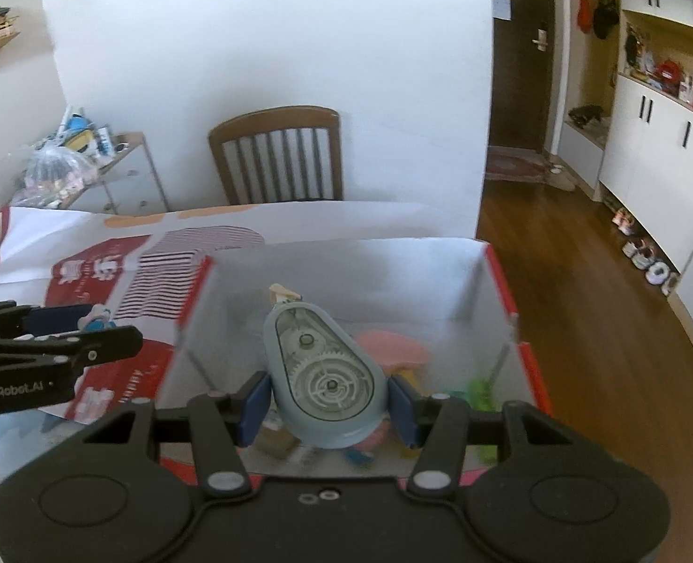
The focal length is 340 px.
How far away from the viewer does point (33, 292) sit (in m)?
0.48

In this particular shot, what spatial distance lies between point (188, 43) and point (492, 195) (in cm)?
189.3

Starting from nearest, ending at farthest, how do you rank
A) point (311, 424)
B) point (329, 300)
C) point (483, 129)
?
point (311, 424) < point (329, 300) < point (483, 129)

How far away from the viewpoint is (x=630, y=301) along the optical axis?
131.4cm

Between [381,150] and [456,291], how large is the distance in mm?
934

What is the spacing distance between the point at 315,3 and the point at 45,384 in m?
1.15

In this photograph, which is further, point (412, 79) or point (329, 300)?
point (412, 79)

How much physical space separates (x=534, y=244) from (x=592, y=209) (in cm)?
80.2

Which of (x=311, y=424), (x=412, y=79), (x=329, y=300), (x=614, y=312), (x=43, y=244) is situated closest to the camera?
(x=311, y=424)

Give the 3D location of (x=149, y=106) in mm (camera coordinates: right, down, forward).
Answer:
(-717, -662, 1022)

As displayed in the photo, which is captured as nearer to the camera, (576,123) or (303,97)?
(303,97)

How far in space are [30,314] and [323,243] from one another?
9.82 inches

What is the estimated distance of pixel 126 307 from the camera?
428 mm

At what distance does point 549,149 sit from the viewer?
2.38 m

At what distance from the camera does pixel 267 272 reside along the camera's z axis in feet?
1.11

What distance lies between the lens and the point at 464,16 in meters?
0.81

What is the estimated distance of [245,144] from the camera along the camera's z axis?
1.12 m

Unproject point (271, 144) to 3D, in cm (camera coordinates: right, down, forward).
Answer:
(-25.8, -48.0, 113.4)

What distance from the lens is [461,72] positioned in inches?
37.21

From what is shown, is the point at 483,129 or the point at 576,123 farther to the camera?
the point at 576,123

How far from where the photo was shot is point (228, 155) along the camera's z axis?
1.12m

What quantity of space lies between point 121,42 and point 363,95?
913 mm

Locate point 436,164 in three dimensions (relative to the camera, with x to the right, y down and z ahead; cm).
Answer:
(32.5, -42.3, 118.2)
